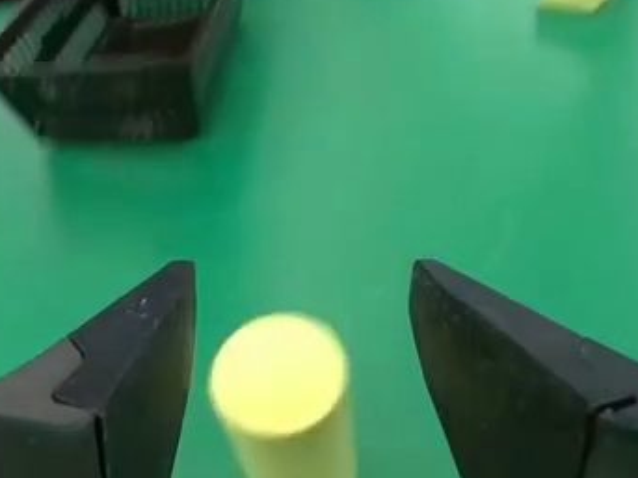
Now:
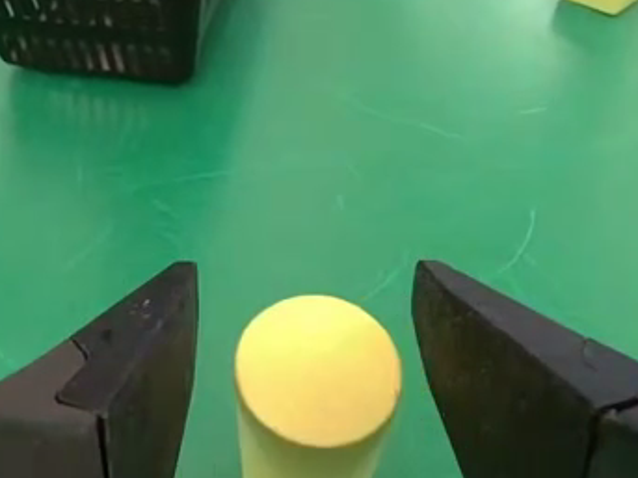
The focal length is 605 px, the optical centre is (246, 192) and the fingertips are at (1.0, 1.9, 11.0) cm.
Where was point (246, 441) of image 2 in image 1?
[243, 451]
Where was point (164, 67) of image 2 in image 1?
[173, 127]
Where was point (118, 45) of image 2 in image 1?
[130, 115]
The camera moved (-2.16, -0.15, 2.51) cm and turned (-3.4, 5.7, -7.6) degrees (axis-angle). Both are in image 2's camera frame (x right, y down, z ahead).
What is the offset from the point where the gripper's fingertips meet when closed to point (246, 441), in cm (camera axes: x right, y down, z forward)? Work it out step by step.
Same point in image 1: (243, 451)
Lens distortion: small
Corrected for the turn = (243, 451) rotated by (3.4, -5.7, 7.6) degrees = (152, 405)
Disparity in x = 152 - 246 = -94 px
Pixels from centre = 152 - 246 = -94 px
Depth = (focal length · move right - pixels from centre · move ahead) / disparity = (605 · (-2.16) - (-94) · 2.51) / (-94) = (-1306.8 - (-235.94)) / (-94) = -1070.86 / (-94) = 11.4 cm
Right of the camera = (x - centre x) · depth / focal length = (246 - 246) · 11.4 / 605 = 0.0 cm
Down from the camera = (y - centre y) · depth / focal length = (441 - 192) · 11.4 / 605 = 4.7 cm
From the fingertips = (right, down, depth) - fingertips = (0.0, 4.7, 11.4) - (1.0, 1.9, 11.0) = (-1.0, 2.8, 0.4) cm
Would the fingertips close on that exact spot? no
